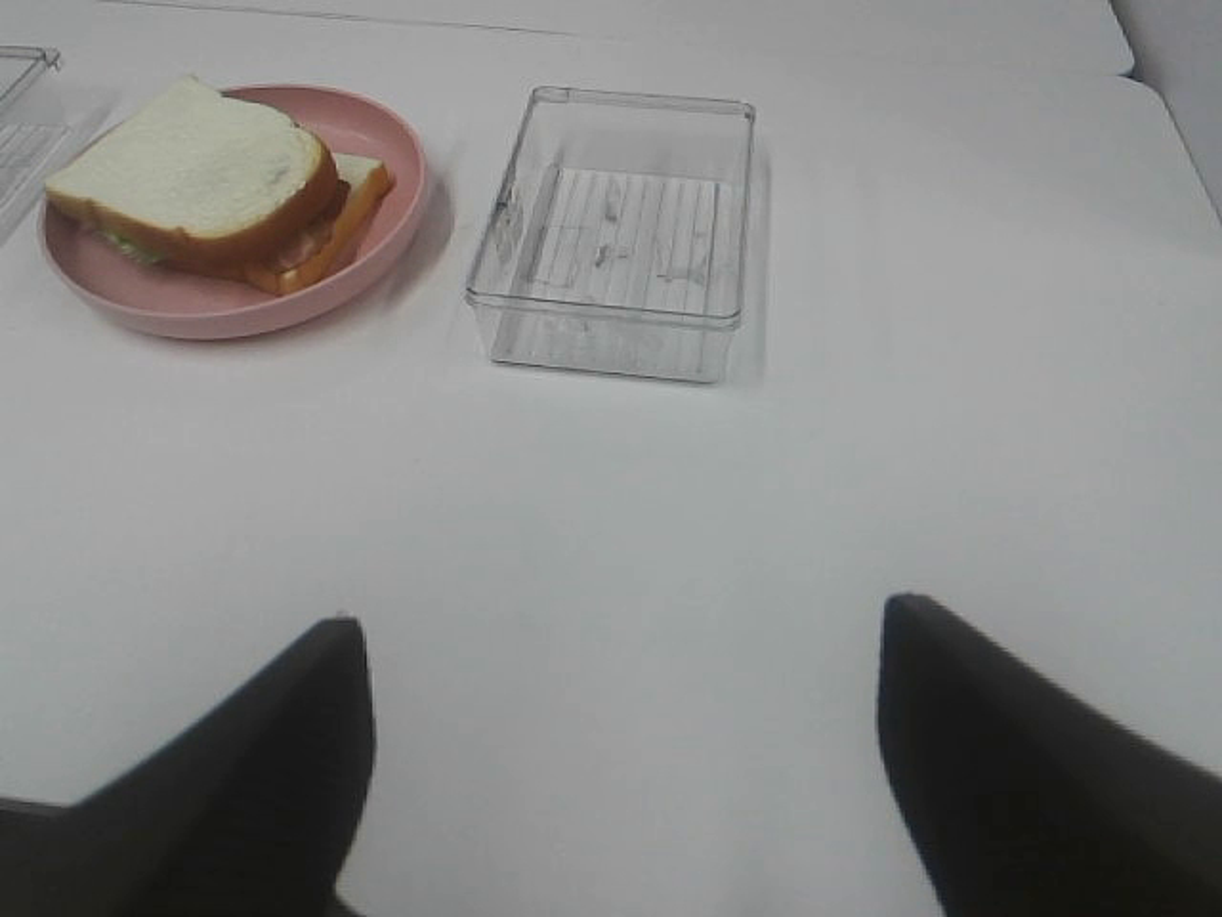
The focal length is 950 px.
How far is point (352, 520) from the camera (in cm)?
42.0
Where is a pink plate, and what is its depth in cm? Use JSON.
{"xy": [155, 300], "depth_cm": 49.9}
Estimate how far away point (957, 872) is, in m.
0.100
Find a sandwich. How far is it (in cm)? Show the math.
Position in the image: (210, 186)
Edges: (106, 134), (345, 253)
Apparent size = √((345 - 106)² + (253 - 134)²) = 267 px
Physical size ≈ 13.9 cm
Depth = focal length × physical size / apparent size = 950 × 13.9 / 267 = 49.5 cm
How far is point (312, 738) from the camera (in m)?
0.097
